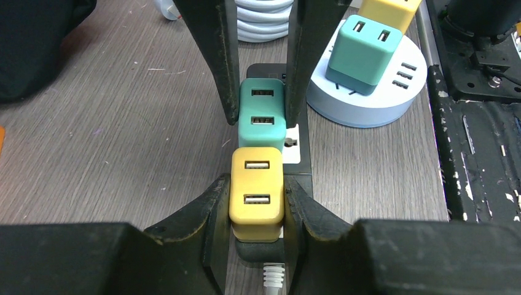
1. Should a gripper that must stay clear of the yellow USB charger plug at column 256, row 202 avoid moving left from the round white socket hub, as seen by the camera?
yes
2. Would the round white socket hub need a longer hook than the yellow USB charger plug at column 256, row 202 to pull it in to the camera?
yes
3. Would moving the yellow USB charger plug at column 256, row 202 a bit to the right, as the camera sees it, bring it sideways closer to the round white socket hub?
yes
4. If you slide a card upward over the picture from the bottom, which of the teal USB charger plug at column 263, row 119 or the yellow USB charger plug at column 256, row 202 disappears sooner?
the yellow USB charger plug
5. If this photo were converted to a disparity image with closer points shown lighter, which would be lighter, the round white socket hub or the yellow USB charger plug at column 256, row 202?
the yellow USB charger plug
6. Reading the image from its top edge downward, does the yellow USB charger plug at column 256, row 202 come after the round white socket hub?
yes
